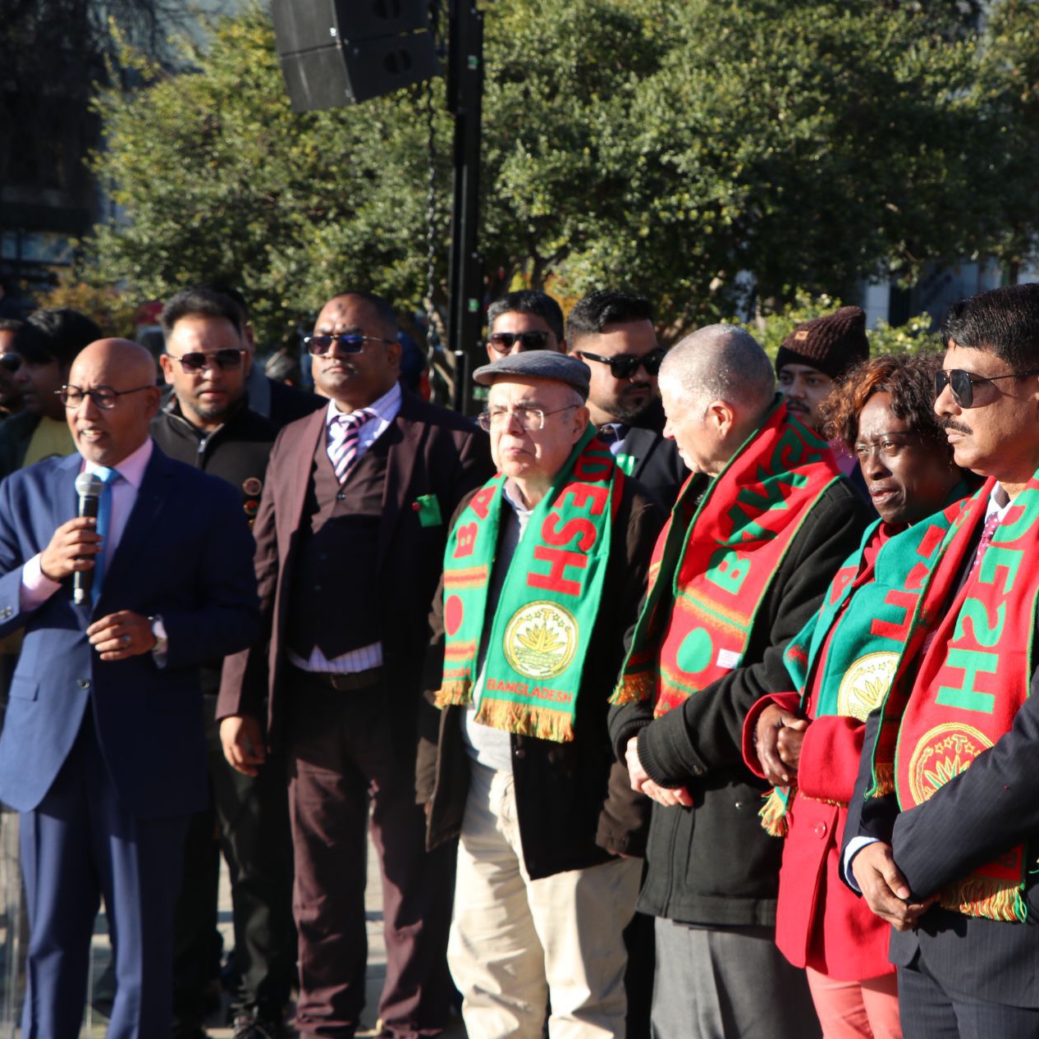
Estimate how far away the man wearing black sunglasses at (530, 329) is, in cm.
537.1
